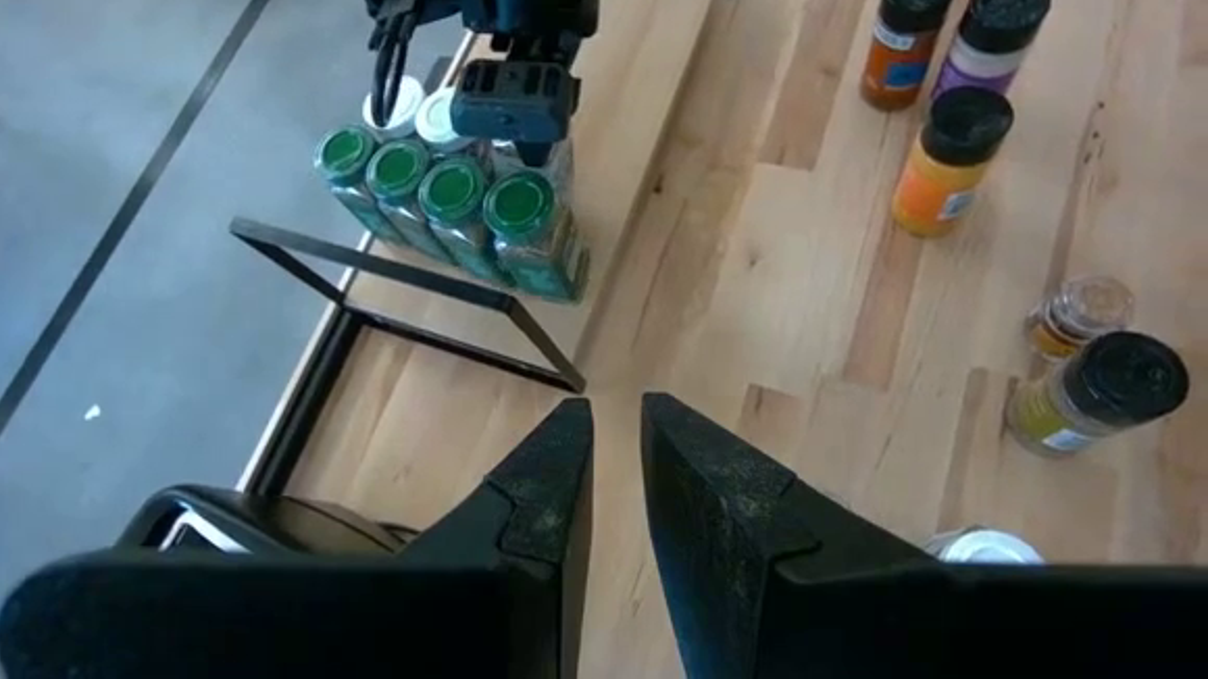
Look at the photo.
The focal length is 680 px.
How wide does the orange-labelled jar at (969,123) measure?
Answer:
Something like 44 mm.
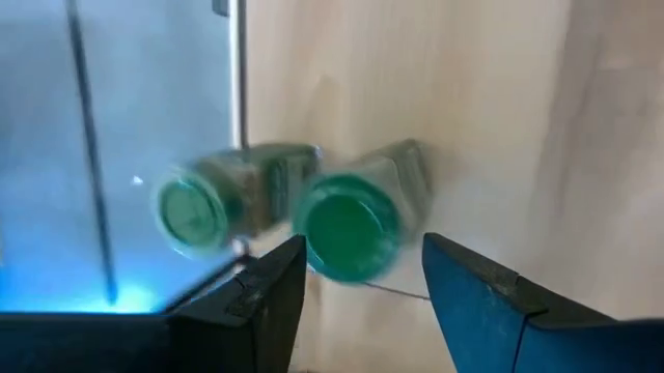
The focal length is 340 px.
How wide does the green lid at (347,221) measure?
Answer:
Something like 41 mm.
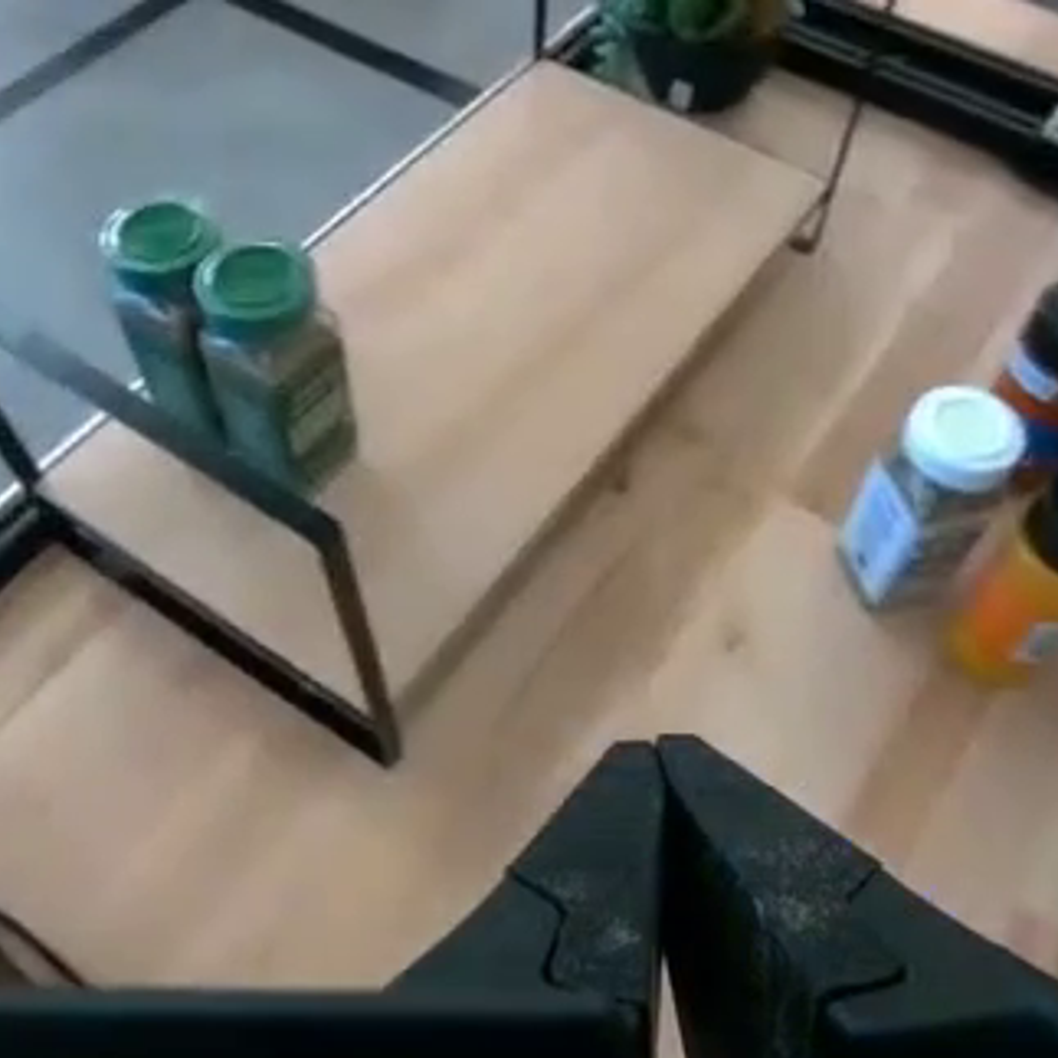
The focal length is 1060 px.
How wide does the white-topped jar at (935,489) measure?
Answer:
Something like 53 mm.
